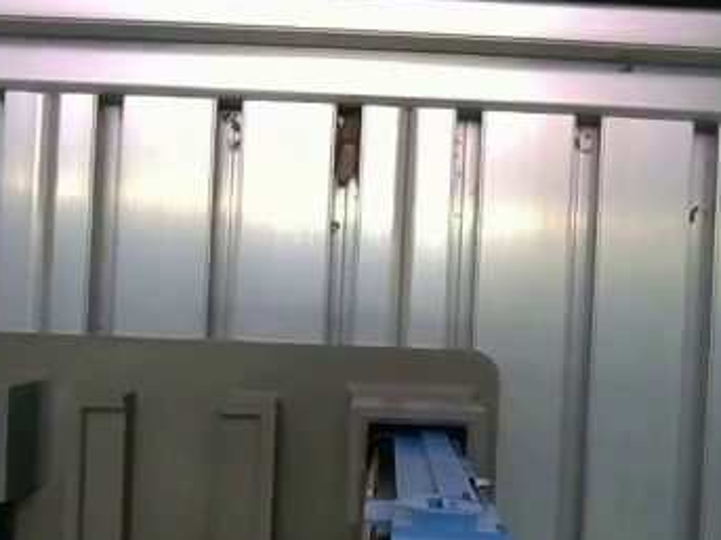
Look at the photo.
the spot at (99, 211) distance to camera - 28.4 cm
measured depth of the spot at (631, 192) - 28.1 cm
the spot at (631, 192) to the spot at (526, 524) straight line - 11.7 cm
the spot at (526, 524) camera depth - 27.5 cm
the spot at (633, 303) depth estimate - 27.9 cm
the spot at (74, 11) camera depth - 28.2 cm
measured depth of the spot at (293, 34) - 28.2 cm
